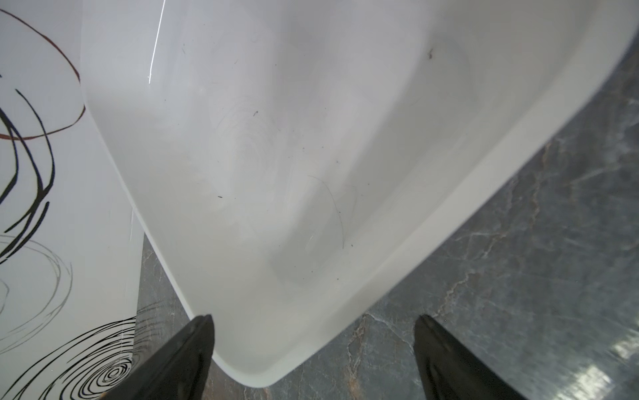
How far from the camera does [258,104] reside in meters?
0.20

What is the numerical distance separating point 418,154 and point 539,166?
5.4 cm

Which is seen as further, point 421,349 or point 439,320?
point 439,320

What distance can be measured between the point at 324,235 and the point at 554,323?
0.435 feet

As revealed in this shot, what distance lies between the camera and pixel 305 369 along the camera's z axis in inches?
7.99

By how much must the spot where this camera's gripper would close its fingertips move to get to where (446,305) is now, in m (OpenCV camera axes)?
(0.081, 0.010, 0.040)

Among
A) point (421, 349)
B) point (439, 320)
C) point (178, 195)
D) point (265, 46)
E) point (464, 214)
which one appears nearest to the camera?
point (464, 214)

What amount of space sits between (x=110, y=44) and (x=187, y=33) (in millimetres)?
85

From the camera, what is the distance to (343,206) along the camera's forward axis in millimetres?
166

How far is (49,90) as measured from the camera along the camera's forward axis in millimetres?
261

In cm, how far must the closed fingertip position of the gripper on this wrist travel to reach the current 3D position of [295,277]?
10.3

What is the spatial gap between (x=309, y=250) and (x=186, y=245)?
0.10 meters

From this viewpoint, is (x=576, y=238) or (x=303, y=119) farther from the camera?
(x=303, y=119)

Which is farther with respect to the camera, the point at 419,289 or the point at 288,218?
the point at 288,218

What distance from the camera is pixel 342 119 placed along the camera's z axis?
15.9cm

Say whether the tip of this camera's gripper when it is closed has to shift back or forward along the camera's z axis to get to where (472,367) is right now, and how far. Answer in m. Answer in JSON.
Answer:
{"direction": "back", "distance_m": 0.030}

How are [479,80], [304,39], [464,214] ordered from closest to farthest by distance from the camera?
[464,214] → [479,80] → [304,39]

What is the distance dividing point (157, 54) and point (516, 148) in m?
0.35

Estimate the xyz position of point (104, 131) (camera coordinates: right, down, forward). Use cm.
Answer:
(-21.0, -6.4, 22.5)

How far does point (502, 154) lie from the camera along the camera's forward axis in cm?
6.1

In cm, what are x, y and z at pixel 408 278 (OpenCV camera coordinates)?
(6.3, 4.8, 14.6)

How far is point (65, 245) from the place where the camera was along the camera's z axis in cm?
33.7

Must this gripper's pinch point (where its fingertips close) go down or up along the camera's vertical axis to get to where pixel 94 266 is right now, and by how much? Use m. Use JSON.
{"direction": "down", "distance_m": 0.056}

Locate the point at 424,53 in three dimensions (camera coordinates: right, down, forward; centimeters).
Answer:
(6.4, -7.8, 12.8)

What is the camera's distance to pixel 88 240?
355 millimetres

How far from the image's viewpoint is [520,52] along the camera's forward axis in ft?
0.35

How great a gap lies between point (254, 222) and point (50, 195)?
313 mm
